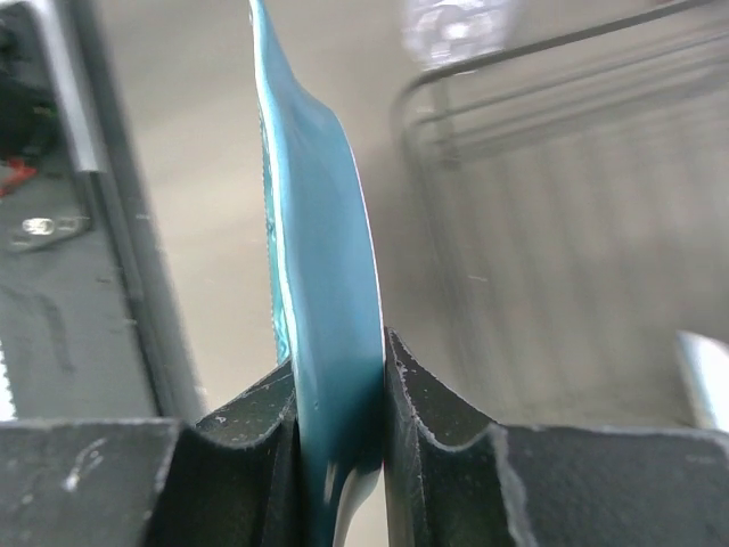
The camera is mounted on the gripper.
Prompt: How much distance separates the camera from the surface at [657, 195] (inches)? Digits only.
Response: 12.4

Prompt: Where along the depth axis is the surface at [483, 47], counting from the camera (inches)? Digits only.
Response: 13.0

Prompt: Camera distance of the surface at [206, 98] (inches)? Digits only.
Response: 13.9

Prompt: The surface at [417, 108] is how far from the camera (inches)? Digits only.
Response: 13.1

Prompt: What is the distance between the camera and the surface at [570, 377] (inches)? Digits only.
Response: 12.5

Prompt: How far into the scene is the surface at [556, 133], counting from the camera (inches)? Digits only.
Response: 12.7

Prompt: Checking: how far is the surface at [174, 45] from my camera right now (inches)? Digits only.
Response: 14.0

